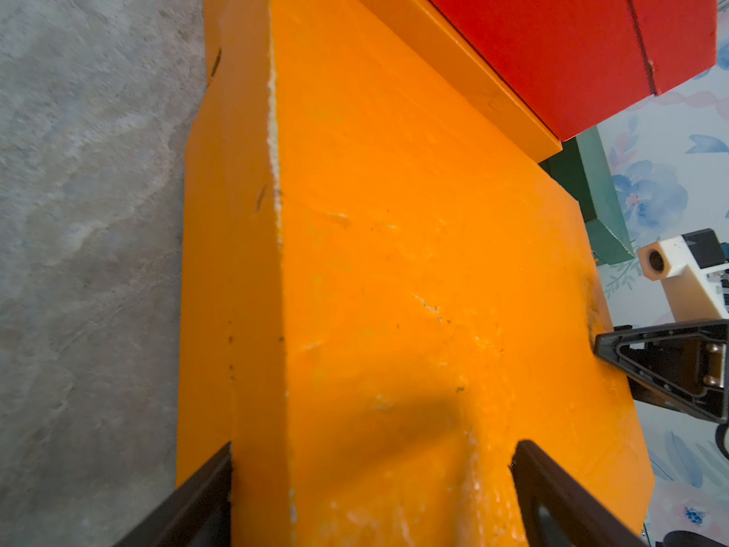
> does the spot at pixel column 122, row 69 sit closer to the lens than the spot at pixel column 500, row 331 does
no
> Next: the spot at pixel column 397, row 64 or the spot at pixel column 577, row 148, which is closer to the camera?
I'd say the spot at pixel column 397, row 64.
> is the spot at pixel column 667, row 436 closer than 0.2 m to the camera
no
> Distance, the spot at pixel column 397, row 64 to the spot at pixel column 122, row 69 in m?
Roughly 0.153 m in a straight line.
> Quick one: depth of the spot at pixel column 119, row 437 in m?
0.140 m or so.
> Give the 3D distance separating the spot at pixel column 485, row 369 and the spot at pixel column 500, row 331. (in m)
Roughly 0.024 m in a straight line.
